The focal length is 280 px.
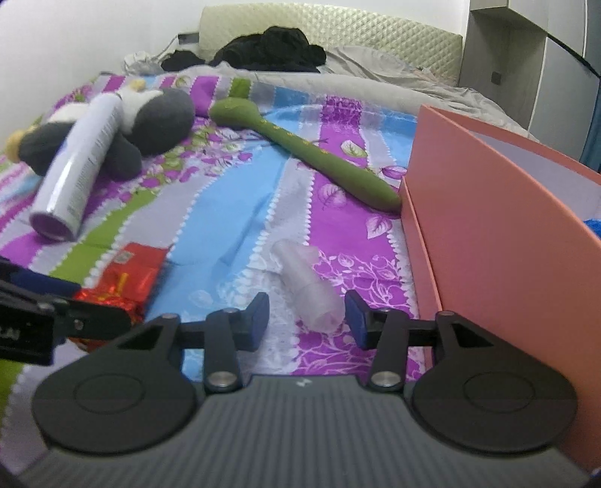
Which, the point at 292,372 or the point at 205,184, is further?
the point at 205,184

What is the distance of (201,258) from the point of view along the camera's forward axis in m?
0.21

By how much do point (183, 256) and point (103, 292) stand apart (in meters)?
0.07

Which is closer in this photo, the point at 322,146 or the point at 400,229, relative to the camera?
the point at 400,229

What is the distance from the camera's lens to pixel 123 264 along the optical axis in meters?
0.17

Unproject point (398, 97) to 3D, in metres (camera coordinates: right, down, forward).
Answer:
(0.214, -0.312, 0.555)

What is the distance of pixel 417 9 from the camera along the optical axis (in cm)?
134.5

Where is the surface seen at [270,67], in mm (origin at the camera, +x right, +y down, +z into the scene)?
(-115, -567, 822)

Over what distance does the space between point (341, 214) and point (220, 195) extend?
0.13m

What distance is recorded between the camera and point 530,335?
62 mm

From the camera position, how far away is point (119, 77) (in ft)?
1.91

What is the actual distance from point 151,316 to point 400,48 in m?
1.98

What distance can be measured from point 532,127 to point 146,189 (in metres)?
2.07

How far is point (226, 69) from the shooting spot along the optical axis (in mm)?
584

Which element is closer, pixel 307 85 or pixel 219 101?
pixel 219 101

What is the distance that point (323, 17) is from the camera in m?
1.42

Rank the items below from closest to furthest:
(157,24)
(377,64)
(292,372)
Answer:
(292,372) < (377,64) < (157,24)

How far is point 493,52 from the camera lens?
1.38 metres

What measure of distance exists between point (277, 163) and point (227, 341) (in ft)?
1.03

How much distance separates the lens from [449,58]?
4.791 ft

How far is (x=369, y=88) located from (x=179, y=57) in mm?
1525

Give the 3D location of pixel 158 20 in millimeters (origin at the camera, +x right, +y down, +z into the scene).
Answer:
(-1106, -1625, 1434)

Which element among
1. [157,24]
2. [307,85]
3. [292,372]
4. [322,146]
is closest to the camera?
[292,372]
